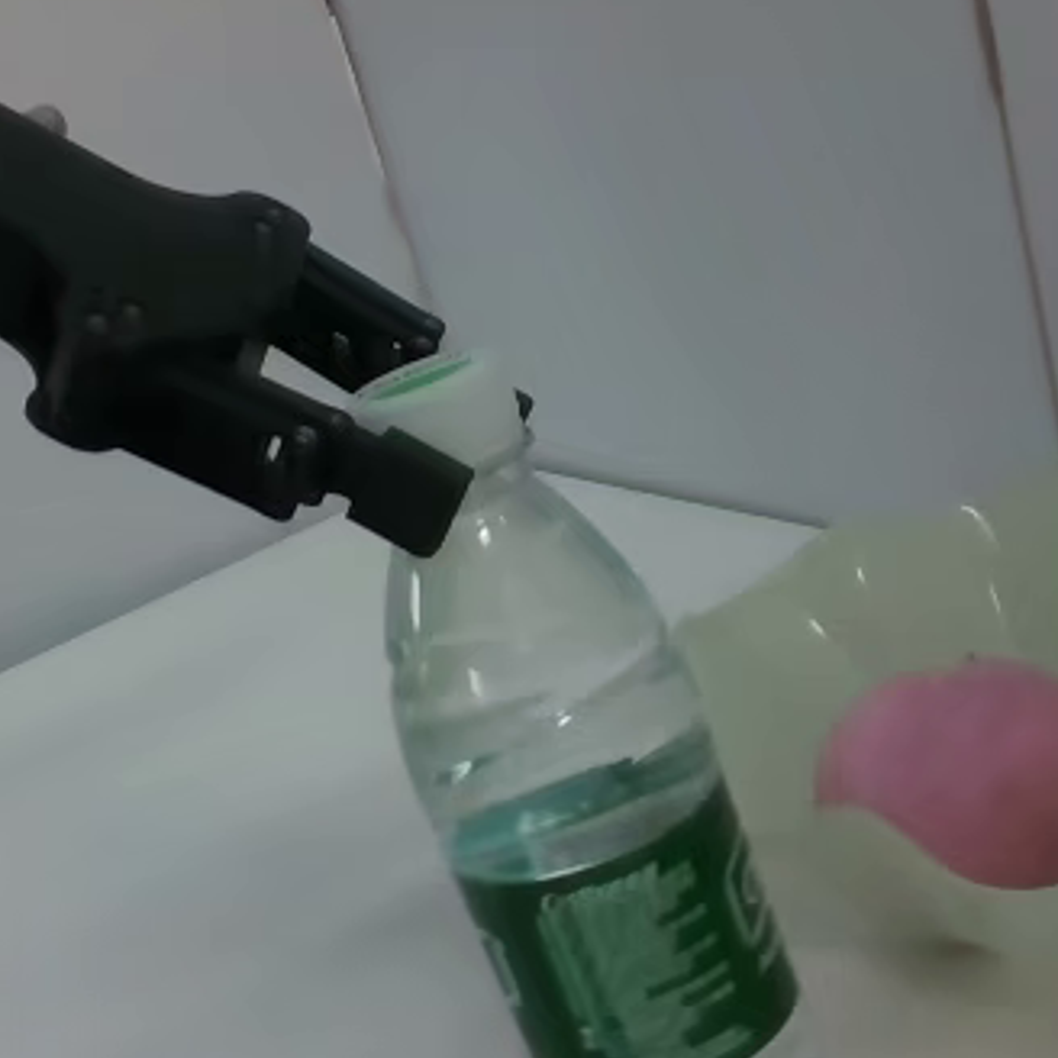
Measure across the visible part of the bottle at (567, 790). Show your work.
True size: about 5.7 cm
Opposite edges: (442, 840), (706, 736)
Size in pixels = sqrt((706 - 442)^2 + (840 - 736)^2) = 284 px
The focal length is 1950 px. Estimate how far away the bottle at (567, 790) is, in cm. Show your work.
Depth = focal length * true size / size in pixels = 1950 * 5.7 / 284 = 39.1 cm
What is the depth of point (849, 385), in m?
0.694
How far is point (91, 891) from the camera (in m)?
0.647
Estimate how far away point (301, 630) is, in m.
0.821
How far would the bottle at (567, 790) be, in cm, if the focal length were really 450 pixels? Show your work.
Depth = focal length * true size / size in pixels = 450 * 5.7 / 284 = 9.0 cm
